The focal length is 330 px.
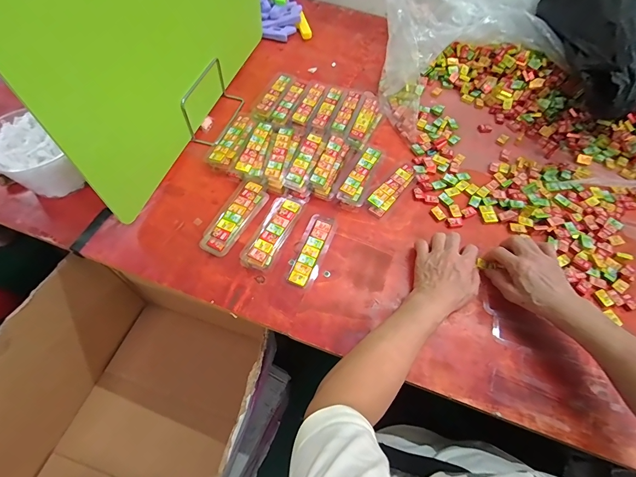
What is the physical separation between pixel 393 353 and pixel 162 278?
34.4 centimetres

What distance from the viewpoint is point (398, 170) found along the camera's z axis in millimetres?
602

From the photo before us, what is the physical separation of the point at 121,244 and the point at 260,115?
13.69 inches

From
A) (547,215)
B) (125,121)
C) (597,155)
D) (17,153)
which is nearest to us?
(17,153)

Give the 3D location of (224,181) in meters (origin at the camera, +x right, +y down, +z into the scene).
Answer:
(-0.167, -0.101, 0.578)

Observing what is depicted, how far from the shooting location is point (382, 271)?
51.4cm

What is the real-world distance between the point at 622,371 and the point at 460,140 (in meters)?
0.467

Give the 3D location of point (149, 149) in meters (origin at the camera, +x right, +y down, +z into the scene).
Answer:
(-0.433, -0.229, 0.834)

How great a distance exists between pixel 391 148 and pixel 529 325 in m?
0.392

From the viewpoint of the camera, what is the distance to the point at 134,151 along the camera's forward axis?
82.0cm

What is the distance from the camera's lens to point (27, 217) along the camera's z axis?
530 mm

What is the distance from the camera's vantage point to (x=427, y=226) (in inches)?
21.98

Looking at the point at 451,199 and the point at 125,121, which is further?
the point at 125,121

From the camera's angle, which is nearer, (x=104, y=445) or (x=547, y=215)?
(x=547, y=215)

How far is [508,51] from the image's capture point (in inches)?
28.62

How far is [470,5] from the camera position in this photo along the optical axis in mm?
729

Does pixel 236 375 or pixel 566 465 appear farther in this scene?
pixel 236 375

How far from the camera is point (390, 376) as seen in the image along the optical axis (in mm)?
389

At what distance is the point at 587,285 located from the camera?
0.514 m

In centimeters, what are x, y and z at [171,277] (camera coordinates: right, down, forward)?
(-21.9, 5.8, 48.6)

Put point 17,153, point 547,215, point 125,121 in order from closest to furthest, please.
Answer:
point 17,153 → point 547,215 → point 125,121

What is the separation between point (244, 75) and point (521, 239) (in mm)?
659

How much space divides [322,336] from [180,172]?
38.1 cm
